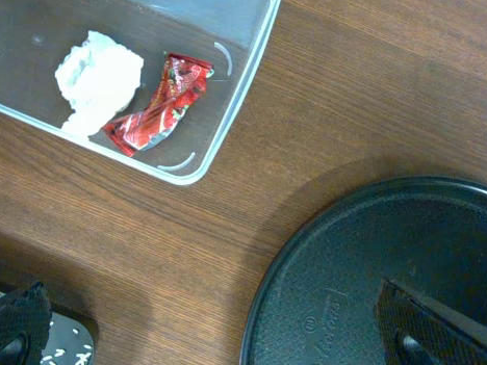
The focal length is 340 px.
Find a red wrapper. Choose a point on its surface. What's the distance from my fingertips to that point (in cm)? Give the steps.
Where the fingertips would meet: at (211, 298), depth ≈ 9.5 cm
Red wrapper: at (136, 131), depth ≈ 29.7 cm
Forward = object depth - fingertip depth = 29.7 - 9.5 = 20.2 cm
Right of the fingertips ≈ -6.8 cm
Down from the fingertips ≈ -7.5 cm
Distance = √(forward² + right² + down²) = √(20.2² + (-6.8)² + (-7.5)²) = 22.6 cm
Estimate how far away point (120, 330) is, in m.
0.30
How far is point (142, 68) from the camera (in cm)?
34.1
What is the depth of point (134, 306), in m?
0.30
